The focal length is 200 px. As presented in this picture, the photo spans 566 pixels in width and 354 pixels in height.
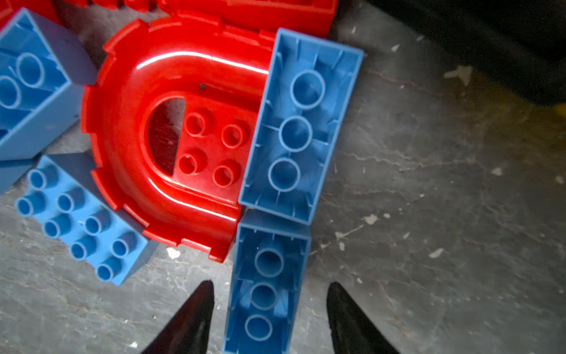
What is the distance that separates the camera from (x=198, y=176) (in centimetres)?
8.8

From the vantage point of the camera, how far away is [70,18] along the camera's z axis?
0.316ft

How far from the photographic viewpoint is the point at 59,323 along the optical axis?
127 millimetres

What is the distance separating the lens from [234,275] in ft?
0.282

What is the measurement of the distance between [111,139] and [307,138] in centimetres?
9.5

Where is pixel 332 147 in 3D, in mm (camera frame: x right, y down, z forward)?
(19, -11, 78)

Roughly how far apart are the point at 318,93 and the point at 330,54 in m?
0.013

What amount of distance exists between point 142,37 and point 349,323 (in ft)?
0.441

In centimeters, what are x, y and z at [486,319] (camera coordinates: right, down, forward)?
(10.7, 7.0, 11.2)

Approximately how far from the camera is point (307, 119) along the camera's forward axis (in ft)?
0.275

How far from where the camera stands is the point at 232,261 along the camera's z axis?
11.4 cm

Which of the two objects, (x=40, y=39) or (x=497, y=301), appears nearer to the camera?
(x=40, y=39)

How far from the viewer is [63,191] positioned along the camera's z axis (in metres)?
0.087

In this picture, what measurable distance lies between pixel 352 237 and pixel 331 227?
0.041 feet

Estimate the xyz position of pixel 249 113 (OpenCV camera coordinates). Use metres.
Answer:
(-0.015, -0.025, 0.084)

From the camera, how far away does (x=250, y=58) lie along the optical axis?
0.282ft

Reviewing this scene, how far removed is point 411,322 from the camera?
0.114 metres

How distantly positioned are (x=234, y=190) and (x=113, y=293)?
0.113m

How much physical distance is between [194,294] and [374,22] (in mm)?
135

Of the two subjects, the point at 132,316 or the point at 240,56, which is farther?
the point at 132,316
